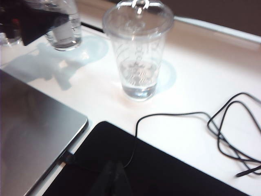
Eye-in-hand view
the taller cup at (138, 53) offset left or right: Right 13 mm
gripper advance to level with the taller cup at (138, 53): 178 mm
